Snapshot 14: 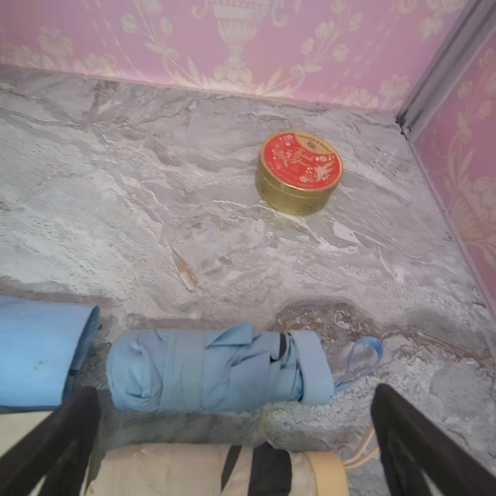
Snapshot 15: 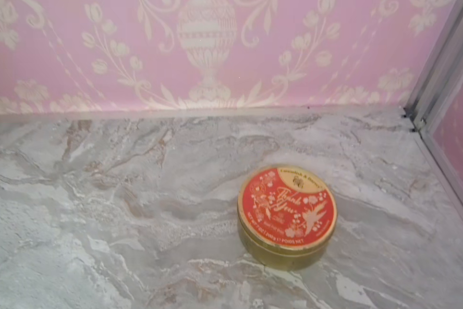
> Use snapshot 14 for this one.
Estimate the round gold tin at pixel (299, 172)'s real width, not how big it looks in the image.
9.1 centimeters, roughly.
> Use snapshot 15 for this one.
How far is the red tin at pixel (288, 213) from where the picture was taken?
It's 31.8 centimeters away.
